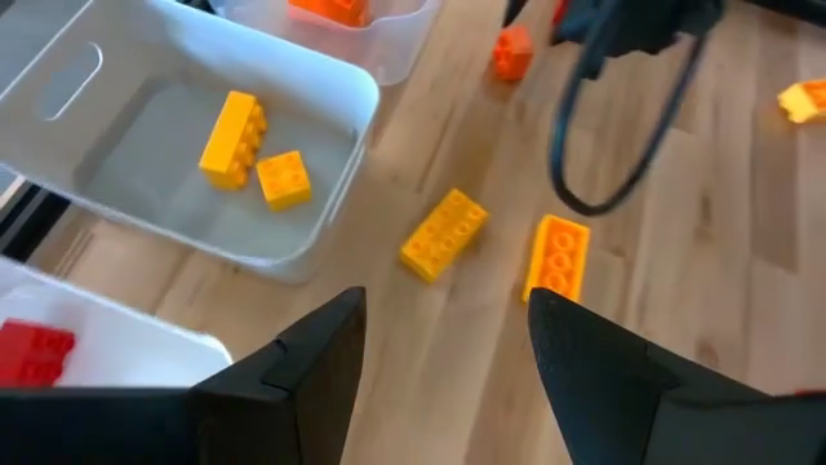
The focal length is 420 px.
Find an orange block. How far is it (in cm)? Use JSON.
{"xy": [556, 256], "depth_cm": 29.6}
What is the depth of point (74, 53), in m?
0.260
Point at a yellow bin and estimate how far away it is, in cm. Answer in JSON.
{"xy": [78, 123], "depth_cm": 27.5}
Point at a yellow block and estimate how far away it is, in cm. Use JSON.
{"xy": [443, 233], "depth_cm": 29.4}
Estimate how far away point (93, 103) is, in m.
0.282
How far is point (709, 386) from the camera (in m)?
0.061
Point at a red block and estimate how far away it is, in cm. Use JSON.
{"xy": [31, 351], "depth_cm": 23.1}
